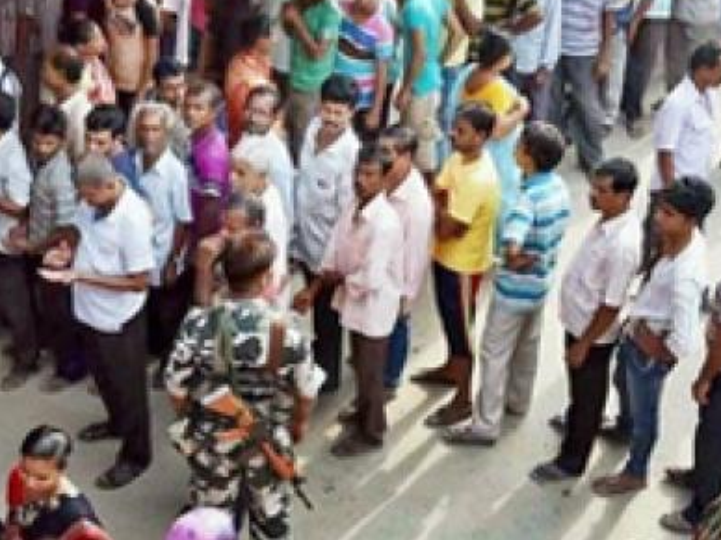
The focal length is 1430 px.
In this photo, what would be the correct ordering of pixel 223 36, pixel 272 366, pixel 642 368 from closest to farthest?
pixel 272 366
pixel 642 368
pixel 223 36

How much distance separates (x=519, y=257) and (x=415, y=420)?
1.07 m

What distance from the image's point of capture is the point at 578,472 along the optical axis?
600 centimetres

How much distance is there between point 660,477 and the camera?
6.06 meters

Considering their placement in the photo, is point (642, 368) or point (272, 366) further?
point (642, 368)

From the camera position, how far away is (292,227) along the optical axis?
6.37 meters

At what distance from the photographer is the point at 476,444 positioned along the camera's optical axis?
6.22m

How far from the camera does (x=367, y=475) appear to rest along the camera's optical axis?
5.99 meters

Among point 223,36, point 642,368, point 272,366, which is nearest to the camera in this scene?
point 272,366

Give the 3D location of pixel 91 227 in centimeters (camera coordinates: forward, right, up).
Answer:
(538, -102, 16)

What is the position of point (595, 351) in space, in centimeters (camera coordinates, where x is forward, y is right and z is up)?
(567, 91, -32)

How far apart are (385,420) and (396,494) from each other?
1.55 feet

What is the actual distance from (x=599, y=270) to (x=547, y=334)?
1.76m

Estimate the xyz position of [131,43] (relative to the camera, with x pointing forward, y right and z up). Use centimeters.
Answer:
(711, -115, 113)

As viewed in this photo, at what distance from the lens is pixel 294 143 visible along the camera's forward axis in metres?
7.75

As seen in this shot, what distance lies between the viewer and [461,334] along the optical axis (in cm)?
619

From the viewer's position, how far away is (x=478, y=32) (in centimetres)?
790

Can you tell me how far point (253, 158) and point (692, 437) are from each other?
2.27 metres

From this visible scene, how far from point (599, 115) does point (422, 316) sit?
6.80 feet

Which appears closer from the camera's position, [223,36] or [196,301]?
[196,301]

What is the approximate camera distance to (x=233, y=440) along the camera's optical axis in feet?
15.6

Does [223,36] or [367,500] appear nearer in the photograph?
[367,500]

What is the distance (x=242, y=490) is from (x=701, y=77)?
123 inches
